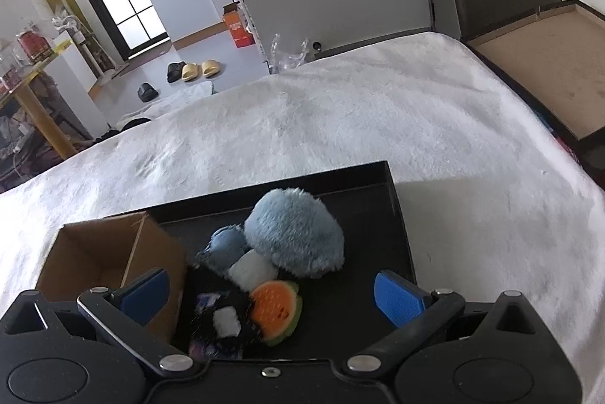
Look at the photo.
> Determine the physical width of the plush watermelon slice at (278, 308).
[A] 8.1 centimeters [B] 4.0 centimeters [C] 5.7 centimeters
[B]
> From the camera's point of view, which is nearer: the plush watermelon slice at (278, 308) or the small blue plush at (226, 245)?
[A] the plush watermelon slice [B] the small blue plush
[A]
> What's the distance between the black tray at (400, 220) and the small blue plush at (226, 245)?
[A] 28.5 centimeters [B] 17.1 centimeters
[B]
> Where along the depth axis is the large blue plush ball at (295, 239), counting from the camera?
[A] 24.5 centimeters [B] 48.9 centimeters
[A]
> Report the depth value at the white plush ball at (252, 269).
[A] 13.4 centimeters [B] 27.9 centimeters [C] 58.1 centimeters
[B]
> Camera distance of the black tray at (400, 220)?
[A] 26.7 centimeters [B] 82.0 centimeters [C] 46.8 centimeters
[A]
